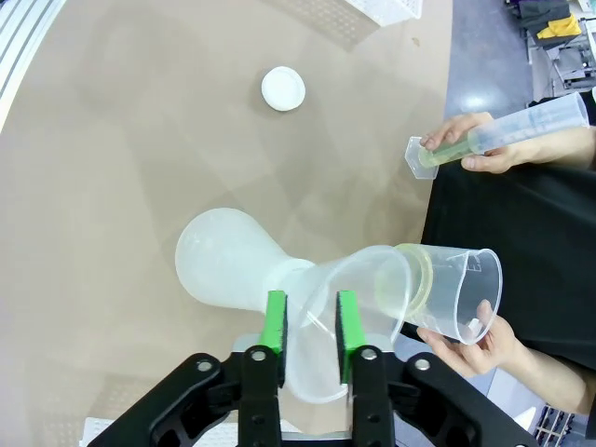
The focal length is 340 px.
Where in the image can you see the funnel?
(369, 288)

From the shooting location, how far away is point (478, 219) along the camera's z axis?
0.51m

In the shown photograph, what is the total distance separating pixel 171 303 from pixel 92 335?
0.313ft

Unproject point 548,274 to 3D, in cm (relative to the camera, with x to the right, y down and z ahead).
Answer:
(36.6, 6.9, 39.8)

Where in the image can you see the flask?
(223, 270)

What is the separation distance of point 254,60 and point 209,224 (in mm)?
202

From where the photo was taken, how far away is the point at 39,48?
0.775 feet

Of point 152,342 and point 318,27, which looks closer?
point 152,342

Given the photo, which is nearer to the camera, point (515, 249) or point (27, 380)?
point (27, 380)

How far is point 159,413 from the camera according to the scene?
7.6cm

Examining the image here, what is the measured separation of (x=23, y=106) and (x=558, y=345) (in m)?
0.73

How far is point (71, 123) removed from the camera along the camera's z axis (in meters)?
0.27

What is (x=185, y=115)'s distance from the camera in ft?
1.08

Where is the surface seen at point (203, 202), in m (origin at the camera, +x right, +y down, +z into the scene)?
(-0.102, -0.026, 0.348)

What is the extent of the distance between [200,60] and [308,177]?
19.2 cm

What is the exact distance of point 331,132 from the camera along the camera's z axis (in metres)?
0.43

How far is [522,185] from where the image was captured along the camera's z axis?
45.6 centimetres

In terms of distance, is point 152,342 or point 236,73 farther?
point 236,73

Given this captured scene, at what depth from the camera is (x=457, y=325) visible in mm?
293
